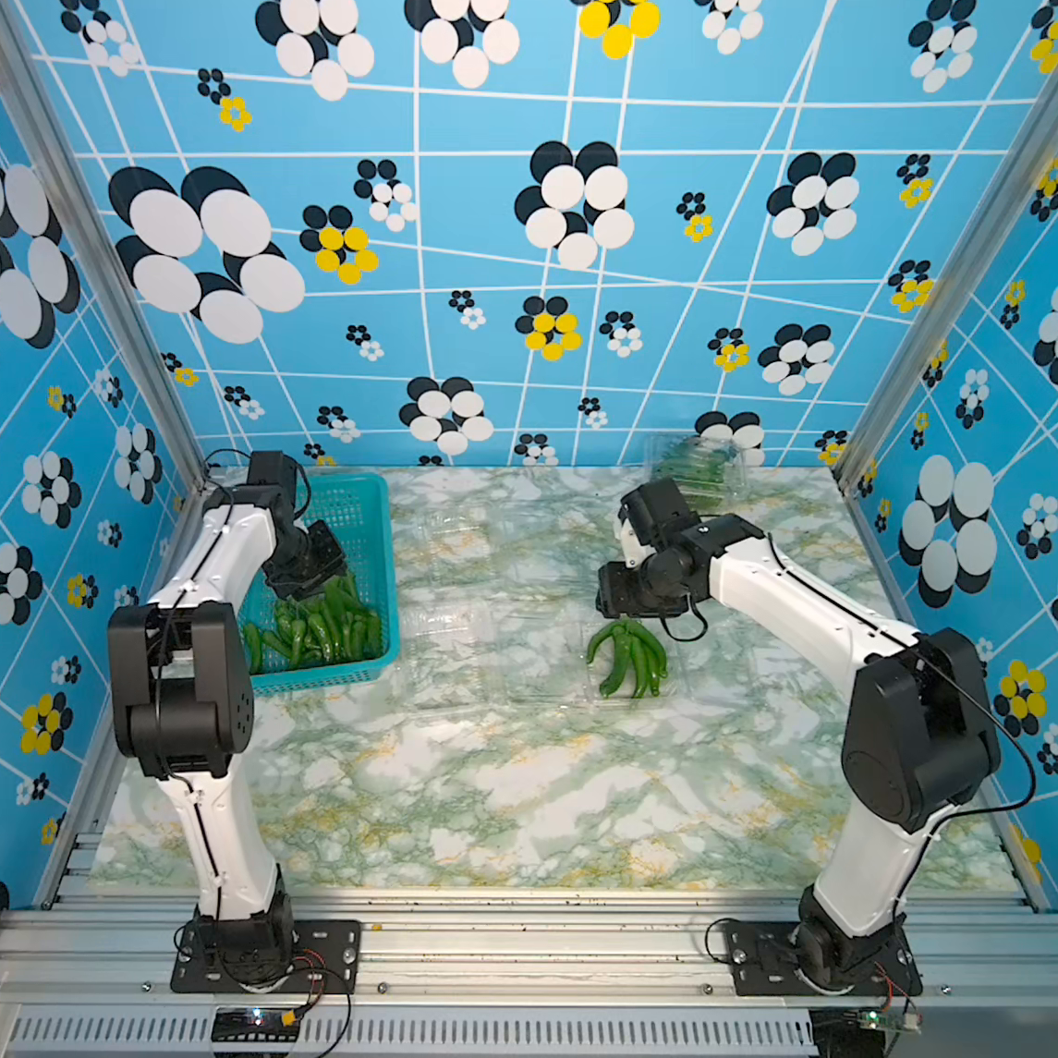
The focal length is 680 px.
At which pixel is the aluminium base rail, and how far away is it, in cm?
(451, 969), 74.5 cm
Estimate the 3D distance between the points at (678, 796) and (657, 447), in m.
0.588
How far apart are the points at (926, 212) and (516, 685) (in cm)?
84.2
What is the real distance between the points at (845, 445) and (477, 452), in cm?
66.1
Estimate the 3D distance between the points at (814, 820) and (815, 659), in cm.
40.8
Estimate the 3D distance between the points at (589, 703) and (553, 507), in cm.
36.8
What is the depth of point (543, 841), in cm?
83.5
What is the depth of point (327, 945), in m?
0.755
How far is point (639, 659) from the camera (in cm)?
96.0
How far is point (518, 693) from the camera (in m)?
0.957
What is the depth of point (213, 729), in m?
0.531
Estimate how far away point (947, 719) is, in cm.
51.6
